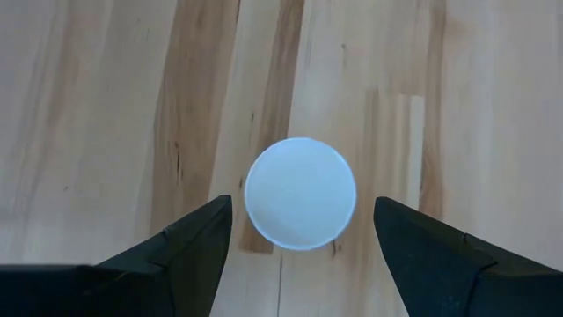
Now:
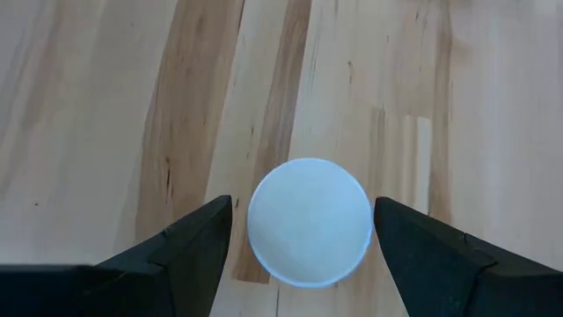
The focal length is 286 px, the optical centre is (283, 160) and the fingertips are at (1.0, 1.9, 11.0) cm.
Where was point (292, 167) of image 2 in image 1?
[285, 146]
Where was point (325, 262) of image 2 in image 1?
[315, 231]
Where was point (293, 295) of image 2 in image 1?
[294, 265]
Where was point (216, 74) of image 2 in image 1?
[218, 62]
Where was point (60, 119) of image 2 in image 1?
[79, 115]
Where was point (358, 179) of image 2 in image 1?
[346, 157]
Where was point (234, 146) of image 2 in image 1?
[236, 131]
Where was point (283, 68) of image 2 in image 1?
[280, 53]
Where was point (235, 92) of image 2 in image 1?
[236, 78]
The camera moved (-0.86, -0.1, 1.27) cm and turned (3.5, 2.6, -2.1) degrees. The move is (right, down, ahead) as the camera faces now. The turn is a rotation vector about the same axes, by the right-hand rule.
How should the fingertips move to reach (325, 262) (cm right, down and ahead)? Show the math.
Same point in image 1: (315, 231)
Lens distortion: small
With the camera's turn undone = (315, 231) rotated by (-3.5, -2.6, 2.1) degrees = (299, 250)
Parallax in x = 299 − 325 = -26 px
Pixels from centre = 299 − 283 = 16 px
Depth = (focal length × move right − pixels from centre × move ahead) ÷ parallax = (286 × (-0.86) − 16 × 1.27) ÷ (-26) = (-245.96 − 20.32) ÷ (-26) = -266.28 ÷ (-26) = 10.2 cm
Right of the camera = (x − centre x) × depth ÷ focal length = (325 − 283) × 10.2 ÷ 286 = 1.5 cm
Down from the camera = (y − centre y) × depth ÷ focal length = (262 − 160) × 10.2 ÷ 286 = 3.6 cm
From the fingertips = (right, down, depth) − fingertips = (1.5, 3.6, 10.2) − (1.0, 1.9, 11.0) = (0.5, 1.7, -0.8) cm
Would closing now pinch that exact spot? maybe
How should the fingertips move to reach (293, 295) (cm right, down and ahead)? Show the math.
Same point in image 1: (294, 265)
Lens distortion: small
With the camera's turn undone = (294, 265) rotated by (-3.5, -2.6, 2.1) degrees = (277, 285)
Parallax in x = 277 − 293 = -16 px
Pixels from centre = 277 − 283 = -6 px
Depth = (focal length × move right − pixels from centre × move ahead) ÷ parallax = (286 × (-0.86) − (-6) × 1.27) ÷ (-16) = (-245.96 − (-7.62)) ÷ (-16) = -238.34 ÷ (-16) = 14.9 cm
Right of the camera = (x − centre x) × depth ÷ focal length = (293 − 283) × 14.9 ÷ 286 = 0.5 cm
Down from the camera = (y − centre y) × depth ÷ focal length = (295 − 160) × 14.9 ÷ 286 = 7.0 cm
From the fingertips = (right, down, depth) − fingertips = (0.5, 7.0, 14.9) − (1.0, 1.9, 11.0) = (-0.5, 5.1, 3.9) cm
Would closing now pinch that exact spot? no
